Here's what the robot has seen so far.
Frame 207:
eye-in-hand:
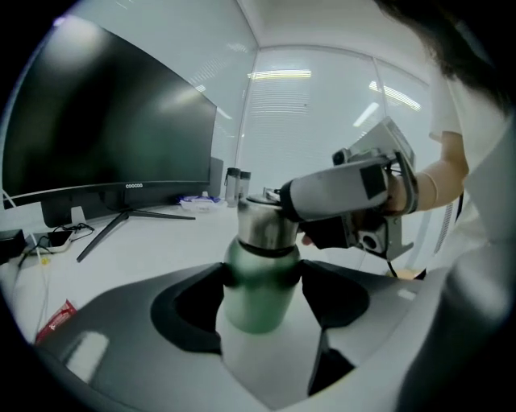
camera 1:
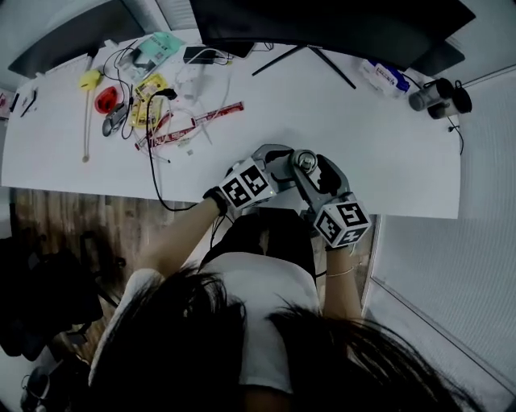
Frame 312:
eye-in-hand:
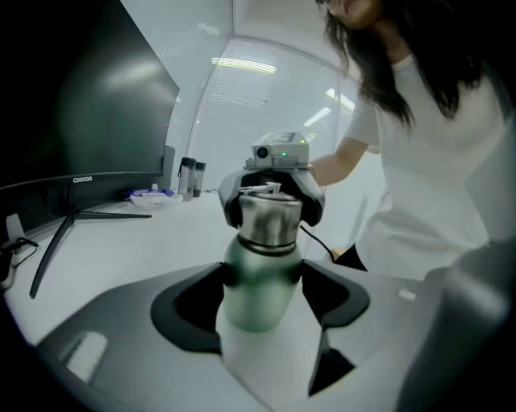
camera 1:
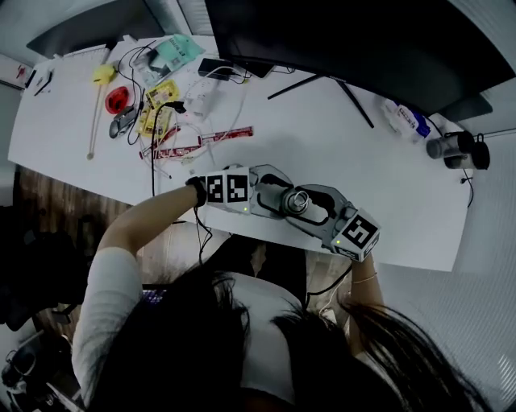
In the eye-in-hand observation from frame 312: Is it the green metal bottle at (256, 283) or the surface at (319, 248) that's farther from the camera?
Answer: surface at (319, 248)
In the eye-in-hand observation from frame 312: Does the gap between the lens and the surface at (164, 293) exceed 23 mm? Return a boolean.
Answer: true
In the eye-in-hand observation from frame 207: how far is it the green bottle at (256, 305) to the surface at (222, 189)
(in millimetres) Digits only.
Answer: 852
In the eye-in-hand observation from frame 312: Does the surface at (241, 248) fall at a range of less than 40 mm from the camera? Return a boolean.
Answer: false
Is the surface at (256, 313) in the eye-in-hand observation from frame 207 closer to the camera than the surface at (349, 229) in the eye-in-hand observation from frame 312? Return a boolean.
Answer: true
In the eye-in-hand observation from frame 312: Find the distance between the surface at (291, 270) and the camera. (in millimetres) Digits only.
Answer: 93
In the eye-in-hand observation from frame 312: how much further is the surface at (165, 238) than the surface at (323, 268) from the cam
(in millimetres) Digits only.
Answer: 133
